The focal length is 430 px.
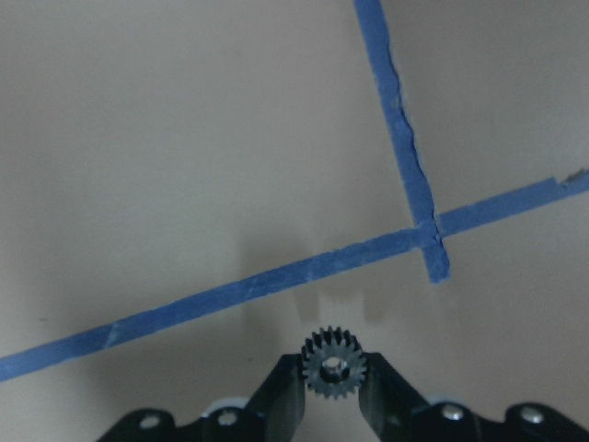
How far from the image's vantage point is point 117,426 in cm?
9.9

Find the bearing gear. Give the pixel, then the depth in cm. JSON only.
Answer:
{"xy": [333, 362], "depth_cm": 14.4}

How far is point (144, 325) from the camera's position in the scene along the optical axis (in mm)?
181

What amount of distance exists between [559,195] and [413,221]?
61mm

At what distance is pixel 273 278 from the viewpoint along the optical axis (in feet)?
0.59

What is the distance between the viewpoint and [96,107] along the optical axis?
166 mm

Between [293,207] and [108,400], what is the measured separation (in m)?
0.12

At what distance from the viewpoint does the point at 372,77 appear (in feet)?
0.55

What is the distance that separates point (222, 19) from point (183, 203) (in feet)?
0.24

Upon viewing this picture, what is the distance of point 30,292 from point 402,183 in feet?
0.53

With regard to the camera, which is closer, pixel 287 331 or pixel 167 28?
pixel 167 28

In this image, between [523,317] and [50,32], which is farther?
[523,317]

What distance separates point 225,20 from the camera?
6.35 inches

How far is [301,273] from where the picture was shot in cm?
17.9

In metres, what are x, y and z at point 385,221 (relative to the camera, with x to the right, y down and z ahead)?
(0.036, -0.001, 0.176)

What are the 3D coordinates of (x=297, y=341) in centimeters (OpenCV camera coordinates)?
(0.0, 5.1, 18.4)

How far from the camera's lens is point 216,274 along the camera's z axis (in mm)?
178
